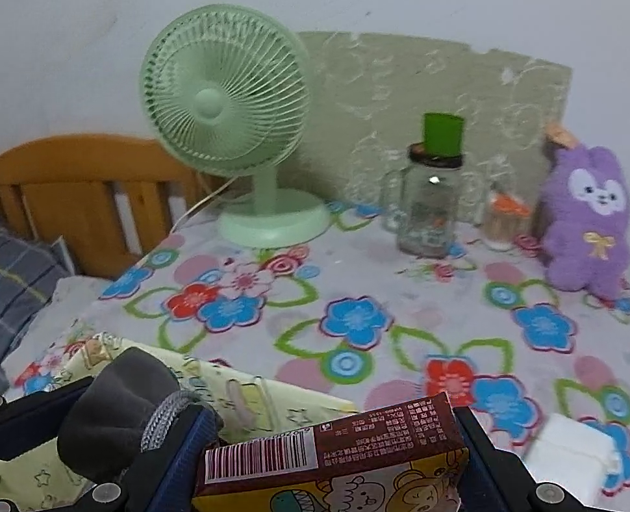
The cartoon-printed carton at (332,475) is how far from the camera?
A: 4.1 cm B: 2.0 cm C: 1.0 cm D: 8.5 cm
D: 8.5 cm
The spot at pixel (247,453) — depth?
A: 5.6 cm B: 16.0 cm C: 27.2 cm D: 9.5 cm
D: 9.5 cm
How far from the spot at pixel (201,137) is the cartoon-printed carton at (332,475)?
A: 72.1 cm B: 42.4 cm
B: 42.4 cm
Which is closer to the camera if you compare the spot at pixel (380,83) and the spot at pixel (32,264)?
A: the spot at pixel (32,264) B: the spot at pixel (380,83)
B: the spot at pixel (380,83)
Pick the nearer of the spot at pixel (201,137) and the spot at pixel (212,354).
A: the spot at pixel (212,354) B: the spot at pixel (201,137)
A: the spot at pixel (212,354)
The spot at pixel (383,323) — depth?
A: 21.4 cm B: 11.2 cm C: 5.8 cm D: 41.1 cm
D: 41.1 cm
